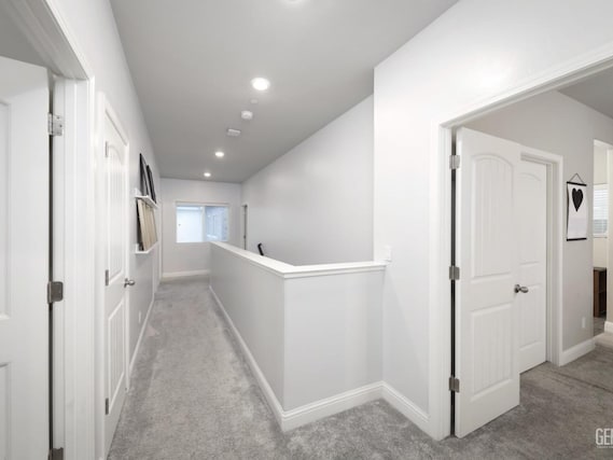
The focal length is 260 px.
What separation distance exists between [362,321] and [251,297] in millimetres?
1019

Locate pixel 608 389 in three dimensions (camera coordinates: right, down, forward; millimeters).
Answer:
(2440, 1296, 2270)

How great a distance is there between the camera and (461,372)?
68.5 inches

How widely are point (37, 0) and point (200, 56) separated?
145cm

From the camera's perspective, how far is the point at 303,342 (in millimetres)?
1804

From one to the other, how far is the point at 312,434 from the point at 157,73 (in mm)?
3069

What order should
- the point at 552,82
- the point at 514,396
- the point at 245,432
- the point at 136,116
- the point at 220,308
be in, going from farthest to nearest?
the point at 220,308 > the point at 136,116 > the point at 514,396 > the point at 245,432 > the point at 552,82

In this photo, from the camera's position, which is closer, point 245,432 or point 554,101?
point 245,432

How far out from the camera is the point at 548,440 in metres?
1.73

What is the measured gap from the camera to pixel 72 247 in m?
1.12

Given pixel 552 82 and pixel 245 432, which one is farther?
pixel 245 432

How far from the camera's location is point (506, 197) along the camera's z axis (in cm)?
195

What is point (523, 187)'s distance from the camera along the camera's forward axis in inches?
97.9

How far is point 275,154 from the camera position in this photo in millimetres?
4857

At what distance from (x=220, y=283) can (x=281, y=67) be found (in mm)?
3146

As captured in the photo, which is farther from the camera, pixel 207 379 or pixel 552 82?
pixel 207 379

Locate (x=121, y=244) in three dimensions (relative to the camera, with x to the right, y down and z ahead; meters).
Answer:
(-1.34, 0.10, 1.82)

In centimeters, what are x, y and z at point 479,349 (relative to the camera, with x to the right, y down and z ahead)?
(115, 80, 181)

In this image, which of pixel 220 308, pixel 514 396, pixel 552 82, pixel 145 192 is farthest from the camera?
pixel 220 308

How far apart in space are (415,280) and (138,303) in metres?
2.71

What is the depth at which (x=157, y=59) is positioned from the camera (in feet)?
6.75

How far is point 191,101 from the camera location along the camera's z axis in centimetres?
276

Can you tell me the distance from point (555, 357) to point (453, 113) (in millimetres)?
2681
